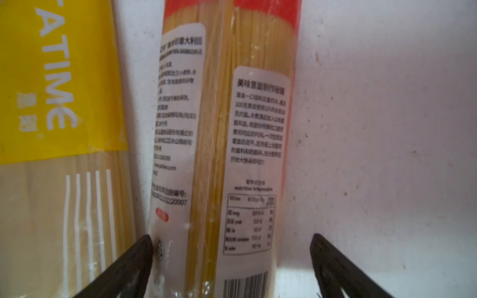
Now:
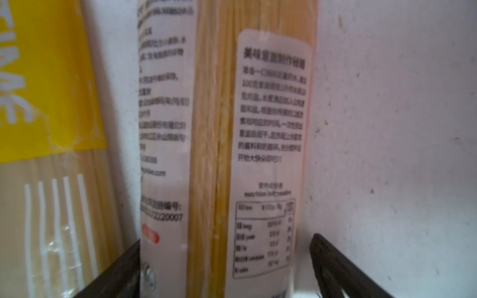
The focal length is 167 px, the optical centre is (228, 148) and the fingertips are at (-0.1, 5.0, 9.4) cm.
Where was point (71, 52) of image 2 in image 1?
[108, 75]
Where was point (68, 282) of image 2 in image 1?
[93, 255]
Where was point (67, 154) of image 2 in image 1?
[100, 153]
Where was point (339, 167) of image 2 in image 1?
[317, 173]
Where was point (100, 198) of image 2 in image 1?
[122, 189]
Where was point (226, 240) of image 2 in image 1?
[219, 223]
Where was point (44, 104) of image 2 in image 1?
[86, 115]
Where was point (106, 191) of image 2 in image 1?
[126, 184]
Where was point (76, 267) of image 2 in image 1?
[100, 244]
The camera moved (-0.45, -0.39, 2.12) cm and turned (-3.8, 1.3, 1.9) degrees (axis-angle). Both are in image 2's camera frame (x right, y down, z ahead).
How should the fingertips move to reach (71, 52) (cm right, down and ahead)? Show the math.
Match in image 1: (108, 75)
Lens distortion: small
With the camera's turn undone = (108, 75) rotated by (3.8, -1.3, -1.9) degrees = (96, 64)
Parallax in x = 96 − 71 = 25 px
Pixels from centre = 96 − 228 = -132 px
Depth = (focal length × move right − pixels from centre × move ahead) ÷ parallax = (167 × (-0.45) − (-132) × 2.12) ÷ 25 = (-75.15 − (-279.84)) ÷ 25 = 204.69 ÷ 25 = 8.2 cm
Right of the camera ≈ -7.7 cm
Down from the camera ≈ -4.4 cm
Offset = (right, down, depth) − fingertips = (-7.7, -4.4, 8.2) − (-0.1, 5.0, 9.4) = (-7.6, -9.4, -1.2) cm
Between the fingers? no
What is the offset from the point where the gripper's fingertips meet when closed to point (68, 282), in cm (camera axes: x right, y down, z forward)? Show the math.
Match in image 1: (93, 255)
Lens distortion: small
With the camera's turn undone = (93, 255) rotated by (3.8, -1.3, -1.9) degrees = (96, 246)
Parallax in y = 246 − 282 = -36 px
Pixels from centre = 246 − 148 = 98 px
Depth = (focal length × move down − pixels from centre × move ahead) ÷ parallax = (167 × (-0.39) − 98 × 2.12) ÷ (-36) = (-65.13 − 207.76) ÷ (-36) = -272.89 ÷ (-36) = 7.6 cm
Right of the camera ≈ -7.3 cm
Down from the camera ≈ 5.7 cm
Offset = (right, down, depth) − fingertips = (-7.3, 5.7, 7.6) − (-0.1, 5.0, 9.4) = (-7.2, 0.7, -1.8) cm
Between the fingers? no
